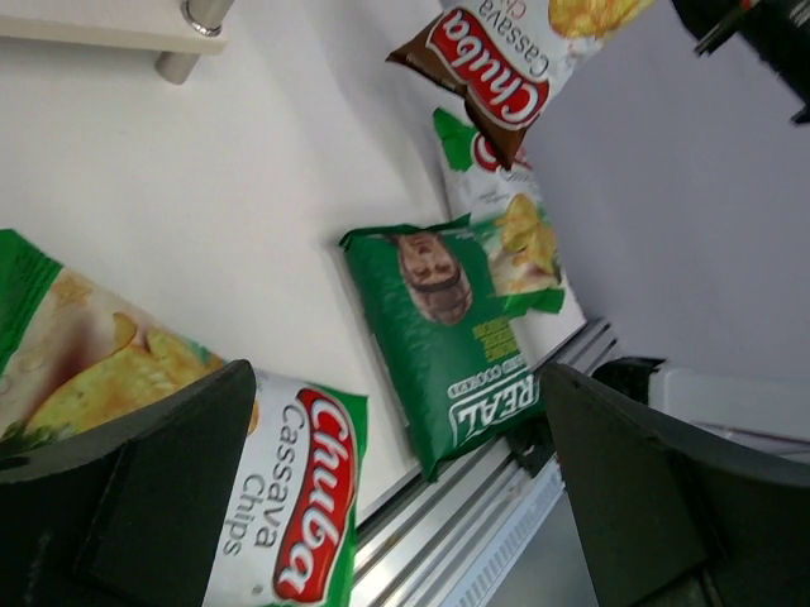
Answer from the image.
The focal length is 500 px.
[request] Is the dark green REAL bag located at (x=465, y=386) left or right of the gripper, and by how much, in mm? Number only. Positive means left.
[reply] -55
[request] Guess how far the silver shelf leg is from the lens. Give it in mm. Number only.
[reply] 397
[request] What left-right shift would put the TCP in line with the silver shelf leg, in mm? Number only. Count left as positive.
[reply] 193
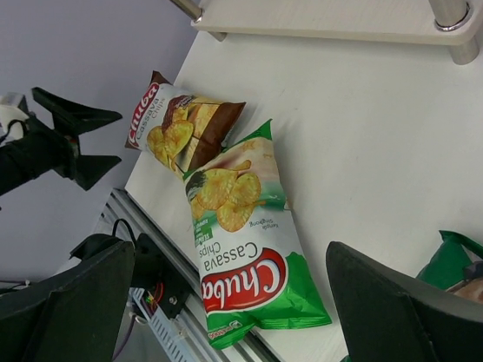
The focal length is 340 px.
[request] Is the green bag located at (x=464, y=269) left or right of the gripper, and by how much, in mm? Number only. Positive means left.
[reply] -195
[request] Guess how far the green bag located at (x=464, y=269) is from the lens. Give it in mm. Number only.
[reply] 280
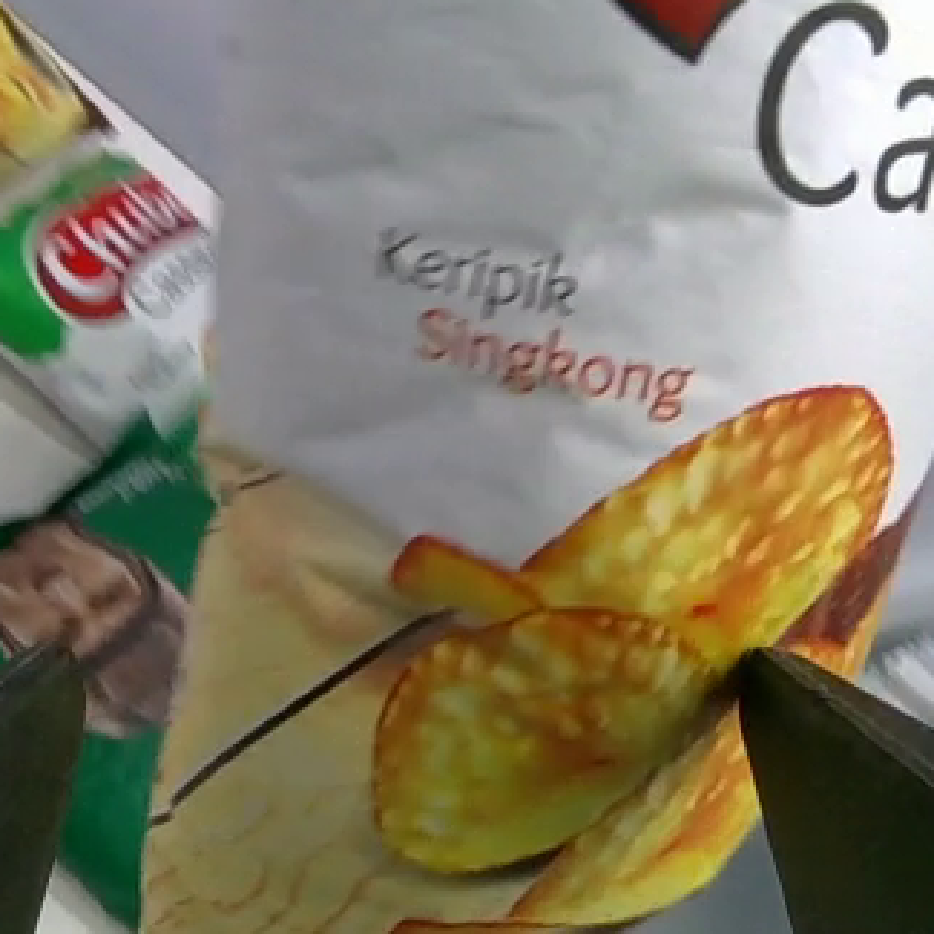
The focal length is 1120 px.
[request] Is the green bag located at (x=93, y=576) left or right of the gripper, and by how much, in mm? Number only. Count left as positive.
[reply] 140
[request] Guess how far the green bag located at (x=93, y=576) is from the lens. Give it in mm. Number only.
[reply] 466
